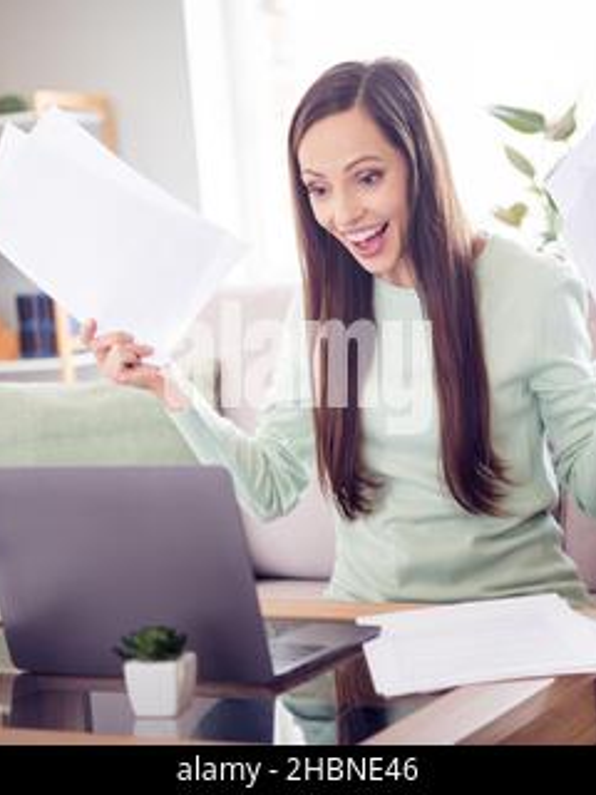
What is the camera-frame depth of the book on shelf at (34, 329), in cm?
793.0
